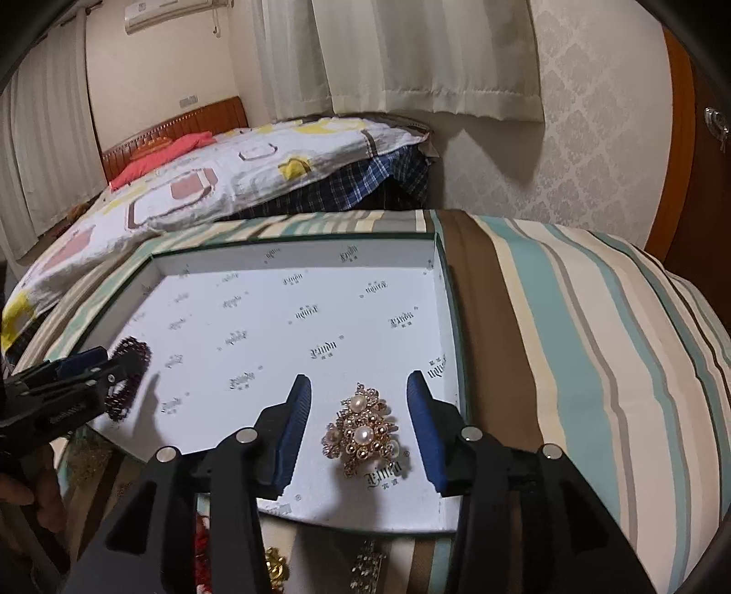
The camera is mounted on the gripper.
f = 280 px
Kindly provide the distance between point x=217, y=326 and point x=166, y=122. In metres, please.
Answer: about 2.652 metres
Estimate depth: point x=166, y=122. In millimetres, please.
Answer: about 1577 millimetres
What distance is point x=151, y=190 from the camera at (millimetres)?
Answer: about 580 millimetres
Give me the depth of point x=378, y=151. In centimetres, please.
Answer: about 69.9 centimetres
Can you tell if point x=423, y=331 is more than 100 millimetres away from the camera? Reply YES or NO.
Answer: YES
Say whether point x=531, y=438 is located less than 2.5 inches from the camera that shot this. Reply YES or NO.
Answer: NO
